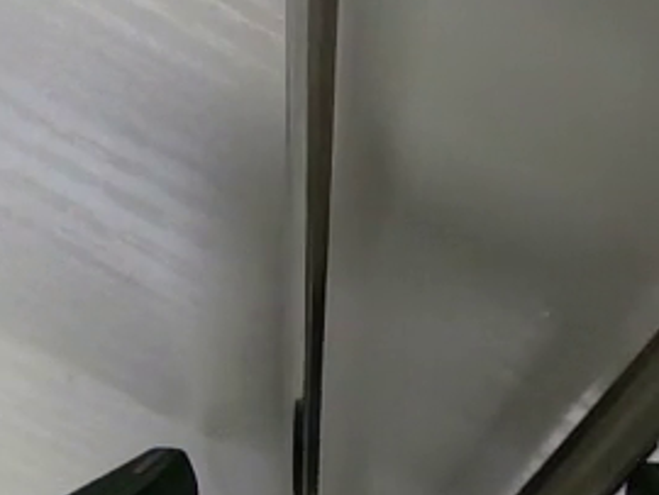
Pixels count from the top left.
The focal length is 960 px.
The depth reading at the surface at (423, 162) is 0.136 meters.
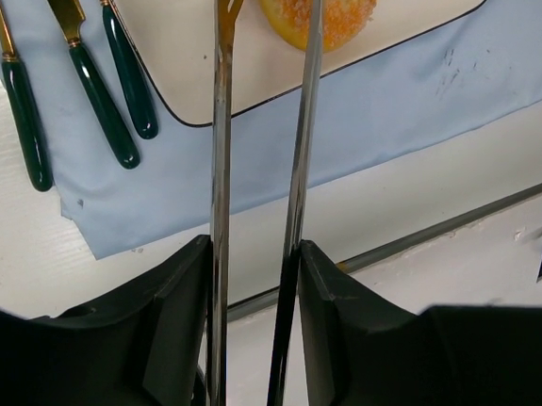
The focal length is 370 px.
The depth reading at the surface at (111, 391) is 0.062 meters.
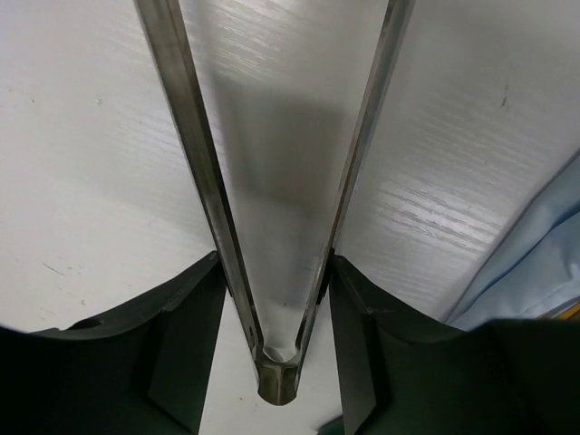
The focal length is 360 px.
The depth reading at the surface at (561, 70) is 0.101 meters.
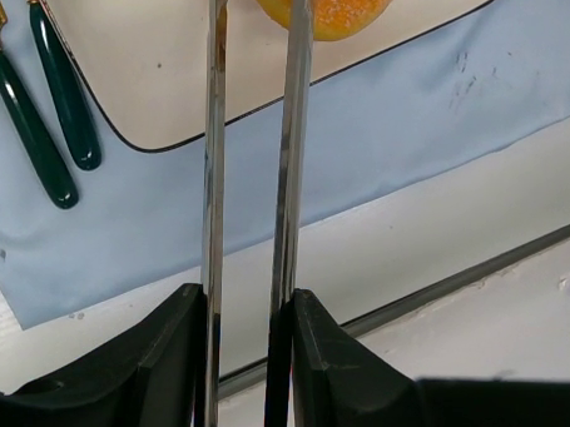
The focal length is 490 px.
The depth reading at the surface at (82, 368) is 0.080 meters.
